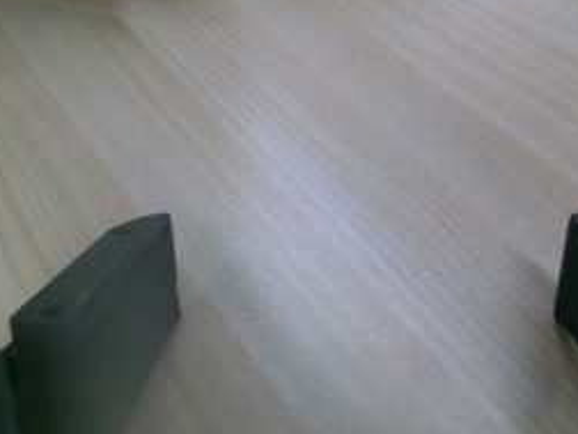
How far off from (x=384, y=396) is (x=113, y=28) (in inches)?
4.92

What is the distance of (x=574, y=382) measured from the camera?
9.4cm

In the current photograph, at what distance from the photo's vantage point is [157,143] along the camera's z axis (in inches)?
5.01

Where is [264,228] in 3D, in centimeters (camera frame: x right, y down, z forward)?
(-0.5, 0.3, 11.4)

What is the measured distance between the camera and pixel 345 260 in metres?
0.109

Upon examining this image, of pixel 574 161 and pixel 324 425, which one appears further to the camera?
pixel 574 161

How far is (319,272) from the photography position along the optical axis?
108 mm

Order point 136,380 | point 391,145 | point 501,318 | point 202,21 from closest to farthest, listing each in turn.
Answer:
point 136,380 → point 501,318 → point 391,145 → point 202,21

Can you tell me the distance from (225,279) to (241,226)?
0.013 m

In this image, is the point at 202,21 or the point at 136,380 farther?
the point at 202,21

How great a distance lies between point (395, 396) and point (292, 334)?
0.024 meters

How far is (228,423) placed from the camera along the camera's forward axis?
0.095 meters

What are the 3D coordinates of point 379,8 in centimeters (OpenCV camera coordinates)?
(2.7, -6.2, 14.6)

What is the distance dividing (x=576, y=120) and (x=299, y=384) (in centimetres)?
9.6

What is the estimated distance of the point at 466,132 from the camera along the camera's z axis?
4.85 inches

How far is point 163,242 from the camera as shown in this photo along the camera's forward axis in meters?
0.087

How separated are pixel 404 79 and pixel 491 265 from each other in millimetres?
56

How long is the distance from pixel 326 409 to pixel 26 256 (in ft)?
0.243

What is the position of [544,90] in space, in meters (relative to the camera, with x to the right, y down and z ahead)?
(0.068, -0.034, 0.128)

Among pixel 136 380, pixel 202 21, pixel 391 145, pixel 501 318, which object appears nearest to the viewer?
pixel 136 380

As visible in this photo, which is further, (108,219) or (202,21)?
(202,21)

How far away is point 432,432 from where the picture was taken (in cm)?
9.2

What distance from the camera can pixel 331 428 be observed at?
0.093 meters
